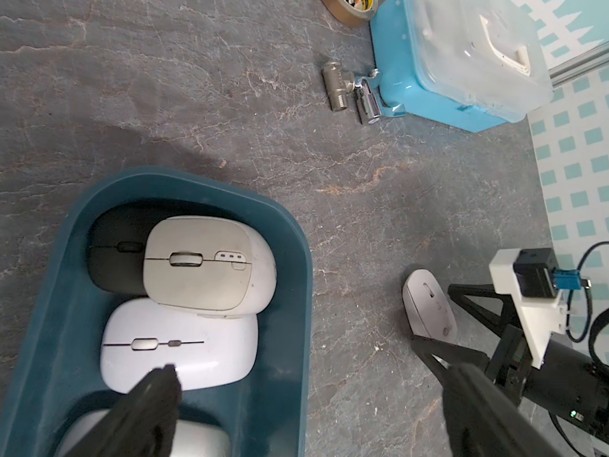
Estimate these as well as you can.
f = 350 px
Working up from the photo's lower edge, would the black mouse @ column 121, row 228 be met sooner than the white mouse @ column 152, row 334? no
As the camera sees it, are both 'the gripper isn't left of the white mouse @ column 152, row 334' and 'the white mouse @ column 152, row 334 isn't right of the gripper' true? yes
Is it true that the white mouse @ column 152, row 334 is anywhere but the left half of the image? no
